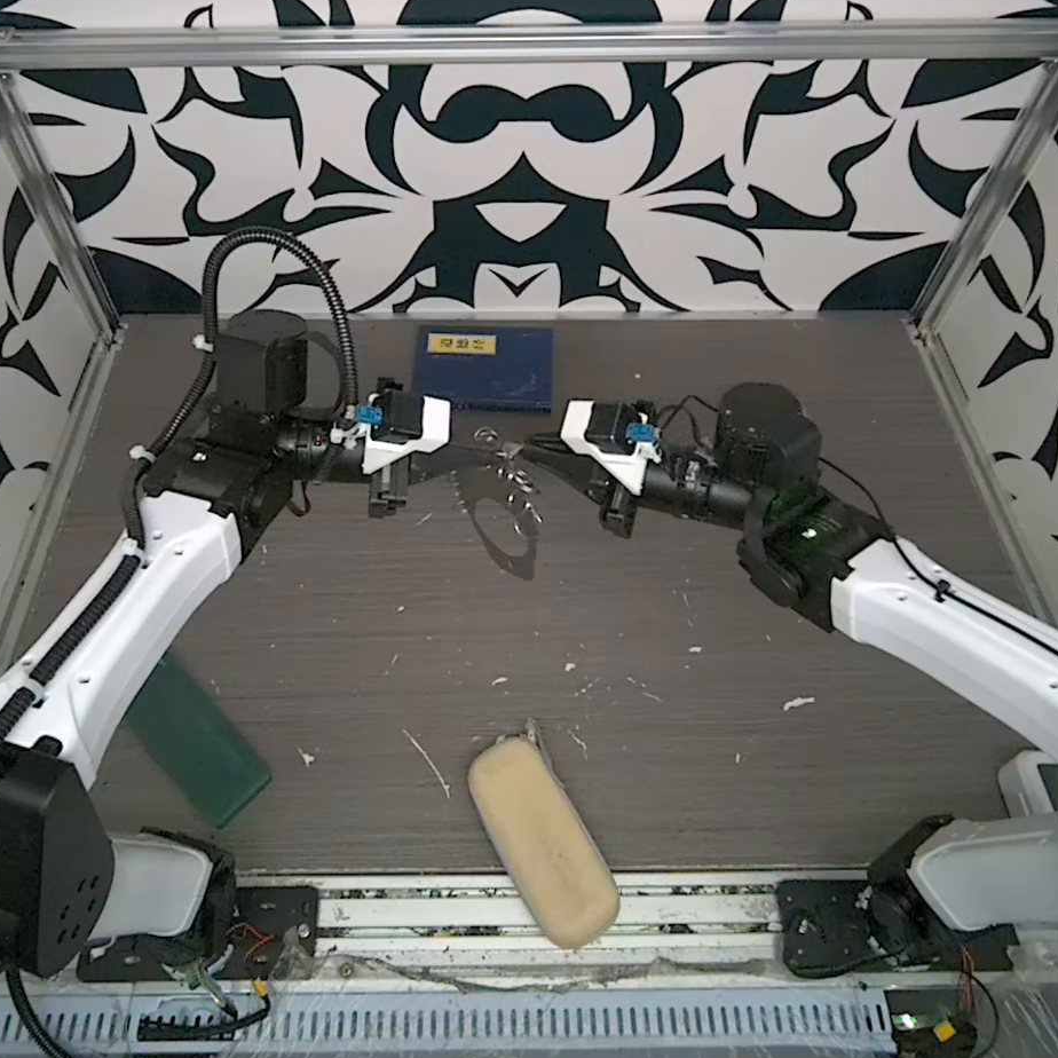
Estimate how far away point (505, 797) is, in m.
0.800
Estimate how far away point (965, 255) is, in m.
1.164
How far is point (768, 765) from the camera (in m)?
0.851
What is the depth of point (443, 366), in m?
1.168
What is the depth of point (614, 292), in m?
1.245
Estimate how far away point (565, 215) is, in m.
1.147
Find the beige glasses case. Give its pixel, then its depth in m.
(557, 857), 0.753 m
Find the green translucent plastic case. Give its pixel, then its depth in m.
(222, 775), 0.834 m
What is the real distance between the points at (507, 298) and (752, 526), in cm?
69.6
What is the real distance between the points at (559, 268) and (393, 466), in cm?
64.6
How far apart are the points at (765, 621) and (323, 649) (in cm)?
48.4
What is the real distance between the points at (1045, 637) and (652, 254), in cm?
78.5
